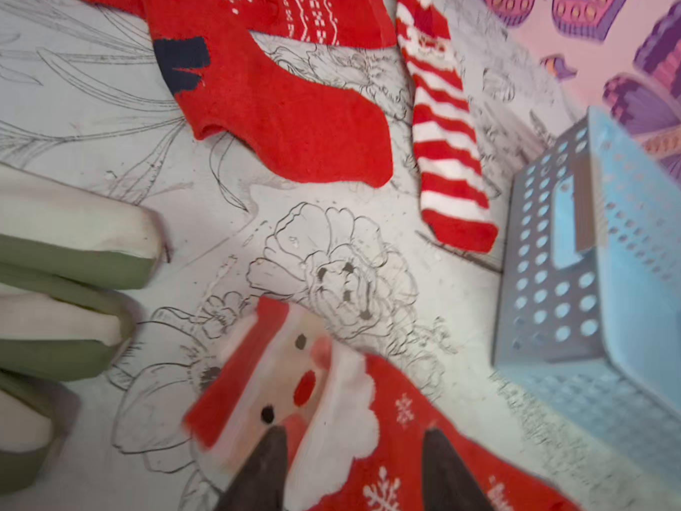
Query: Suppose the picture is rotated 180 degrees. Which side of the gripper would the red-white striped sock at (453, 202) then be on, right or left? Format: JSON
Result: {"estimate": "left"}
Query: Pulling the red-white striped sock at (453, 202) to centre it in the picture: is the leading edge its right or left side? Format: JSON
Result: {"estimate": "left"}
